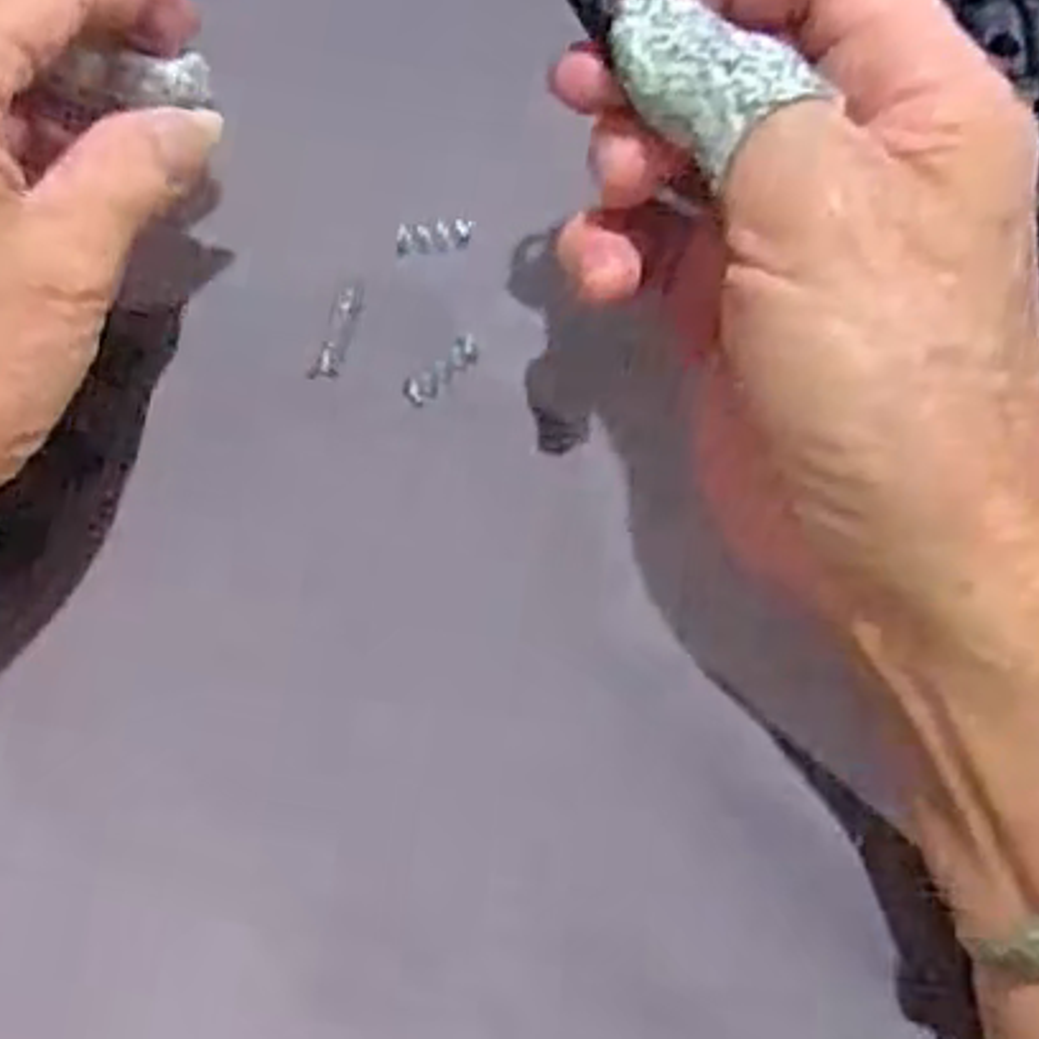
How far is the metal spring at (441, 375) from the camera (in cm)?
33.2
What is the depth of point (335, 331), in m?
0.333
